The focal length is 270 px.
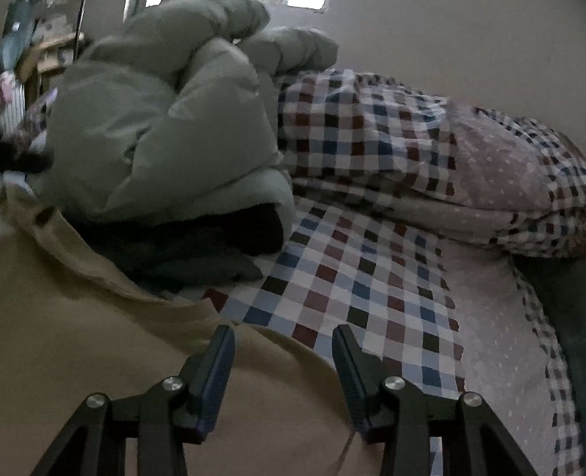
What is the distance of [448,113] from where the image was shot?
1.431ft

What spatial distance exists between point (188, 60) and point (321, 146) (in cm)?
26.1

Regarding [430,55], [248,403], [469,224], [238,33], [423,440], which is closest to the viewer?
[423,440]

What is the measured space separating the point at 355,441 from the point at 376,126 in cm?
44.8

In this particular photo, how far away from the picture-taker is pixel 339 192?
473 millimetres

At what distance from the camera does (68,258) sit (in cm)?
15.9

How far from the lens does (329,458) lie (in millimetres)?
166

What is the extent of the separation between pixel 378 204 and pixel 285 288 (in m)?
0.258

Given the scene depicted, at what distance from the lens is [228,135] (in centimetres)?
26.0

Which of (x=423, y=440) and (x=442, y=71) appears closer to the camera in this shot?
(x=423, y=440)

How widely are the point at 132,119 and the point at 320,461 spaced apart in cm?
34.7

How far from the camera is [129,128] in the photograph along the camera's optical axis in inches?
8.14

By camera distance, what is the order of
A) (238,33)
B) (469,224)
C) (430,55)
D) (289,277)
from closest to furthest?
(289,277) → (238,33) → (469,224) → (430,55)

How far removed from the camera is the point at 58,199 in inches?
7.72

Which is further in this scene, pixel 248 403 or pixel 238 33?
pixel 238 33

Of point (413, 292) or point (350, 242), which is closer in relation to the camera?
point (413, 292)

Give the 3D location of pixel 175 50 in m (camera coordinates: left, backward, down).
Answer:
(0.146, -0.263, -0.244)

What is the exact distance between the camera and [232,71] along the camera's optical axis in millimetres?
257

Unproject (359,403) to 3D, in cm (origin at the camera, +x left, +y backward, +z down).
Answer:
(-2.2, -7.3, 5.2)

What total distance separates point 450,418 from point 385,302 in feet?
0.895

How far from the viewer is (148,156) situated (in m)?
0.209

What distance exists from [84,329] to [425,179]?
493 mm

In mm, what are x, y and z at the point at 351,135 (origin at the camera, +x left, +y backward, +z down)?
(-99, -434, -176)
